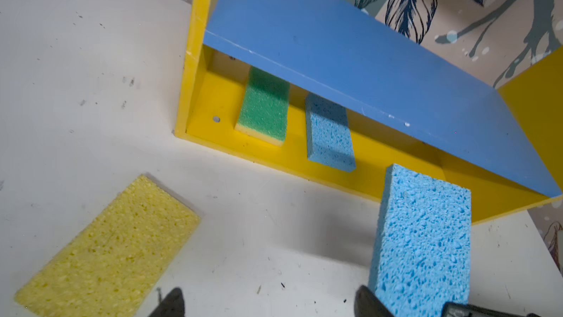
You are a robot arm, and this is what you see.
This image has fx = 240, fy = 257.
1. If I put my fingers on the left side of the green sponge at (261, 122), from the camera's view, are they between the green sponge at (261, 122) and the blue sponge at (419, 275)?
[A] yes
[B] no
[B] no
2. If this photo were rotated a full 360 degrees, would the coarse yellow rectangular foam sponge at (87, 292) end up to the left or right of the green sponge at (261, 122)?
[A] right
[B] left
[B] left
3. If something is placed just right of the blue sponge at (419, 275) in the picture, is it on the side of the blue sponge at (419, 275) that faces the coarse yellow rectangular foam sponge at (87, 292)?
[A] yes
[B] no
[B] no
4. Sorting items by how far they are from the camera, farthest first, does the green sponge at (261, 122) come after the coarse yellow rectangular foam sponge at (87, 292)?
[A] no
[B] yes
[A] no
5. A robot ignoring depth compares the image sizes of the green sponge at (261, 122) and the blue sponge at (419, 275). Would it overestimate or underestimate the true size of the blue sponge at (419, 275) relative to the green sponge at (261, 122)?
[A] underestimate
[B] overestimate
[B] overestimate
